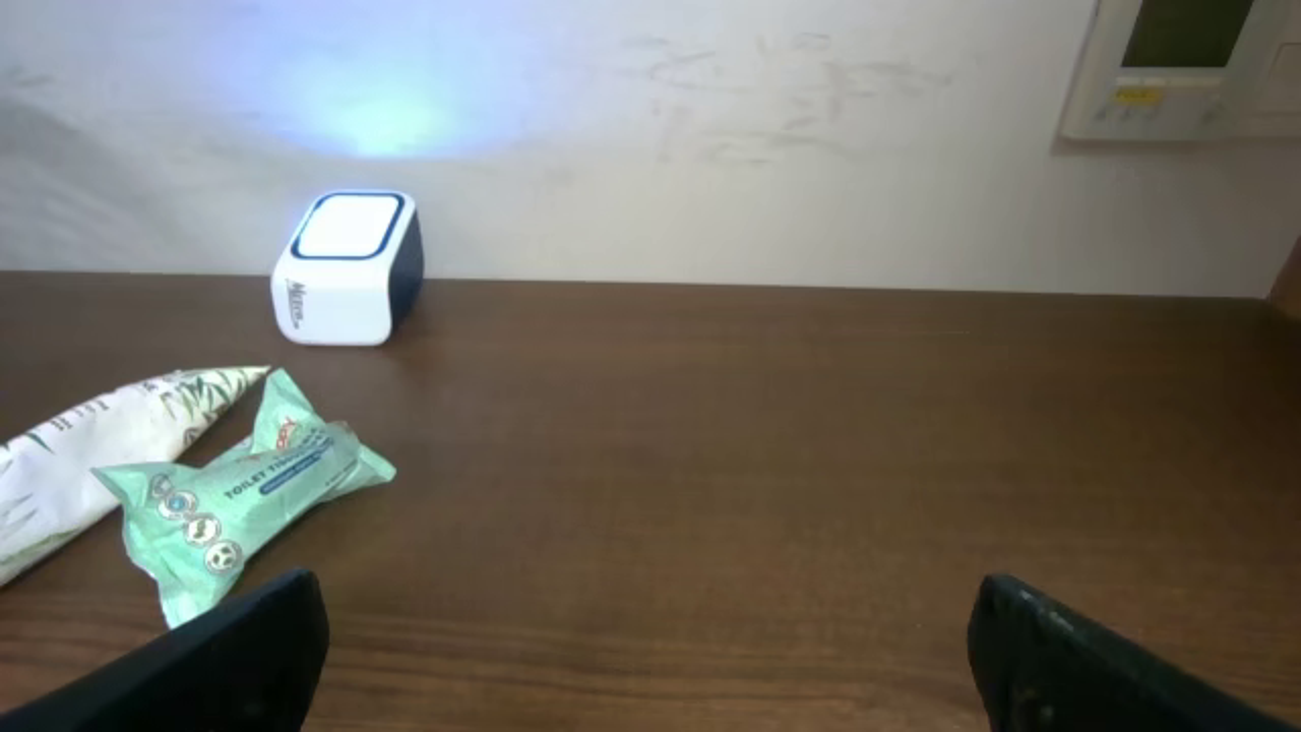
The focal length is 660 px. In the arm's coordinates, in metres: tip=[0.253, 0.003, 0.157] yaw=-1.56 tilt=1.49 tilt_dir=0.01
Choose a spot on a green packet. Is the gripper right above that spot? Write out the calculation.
Green packet: pixel (210, 511)
Going straight down, the gripper lands: below the picture
Error right in the picture: about -0.194 m
Error up in the picture: about 0.156 m
Picture right, in the arm's axes = (cos(yaw), sin(yaw)) = (cos(-1.56), sin(-1.56)) = (0.011, -1.000)
Picture up, in the arm's axes = (-sin(yaw), cos(yaw)) = (1.000, 0.011)
Move = error right * picture right + error up * picture up = -0.194 * (0.011, -1.000) + 0.156 * (1.000, 0.011) = (0.154, 0.196) m
Goal = tip + move = (0.253, 0.003) + (0.154, 0.196) = (0.407, 0.199) m
Length of the move = sqrt(0.154^2 + 0.196^2) = 0.249 m
Lined up (within 0.02 m)? 0.249 >= 0.02, so no
